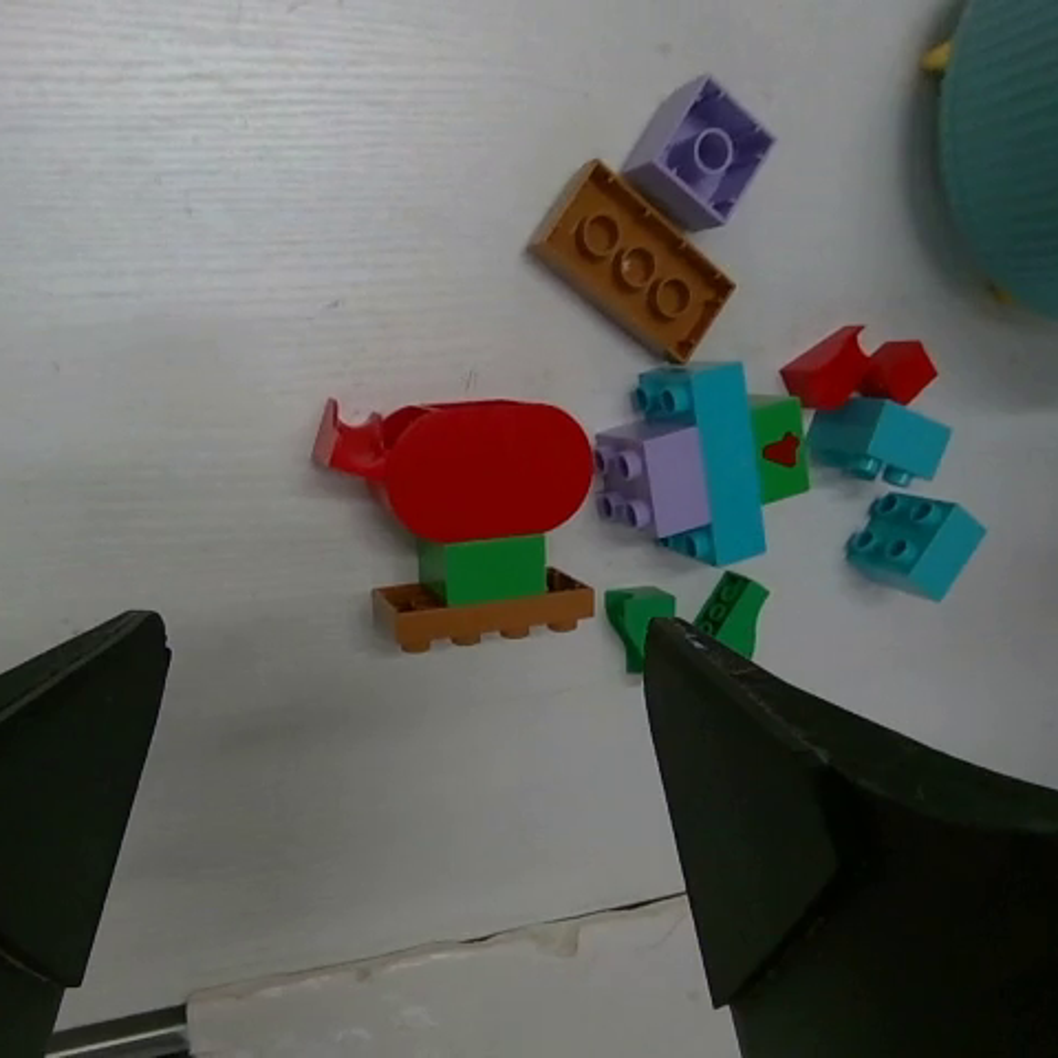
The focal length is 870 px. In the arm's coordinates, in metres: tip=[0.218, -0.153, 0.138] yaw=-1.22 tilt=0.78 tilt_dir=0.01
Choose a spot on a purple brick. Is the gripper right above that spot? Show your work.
Purple brick: at (699, 153)
Where the gripper would land: (285, 527)
Offset right in the picture ≈ 0.131 m
Offset up in the picture ≈ 0.117 m
Picture right, in the arm's axes = (cos(yaw), sin(yaw)) = (cos(-1.22), sin(-1.22)) = (0.344, -0.939)
Picture up, in the arm's axes = (-sin(yaw), cos(yaw)) = (0.939, 0.344)
Move = offset right × picture right + offset up × picture up = 0.131 × (0.344, -0.939) + 0.117 × (0.939, 0.344) = (0.155, -0.083) m
Goal = tip + move = (0.218, -0.153) + (0.155, -0.083) = (0.373, -0.236) m
Distance to move = √(0.155² + (-0.083)²) = 0.176 m
Lined up (within 0.02 m)? 0.176 ≥ 0.02, so no
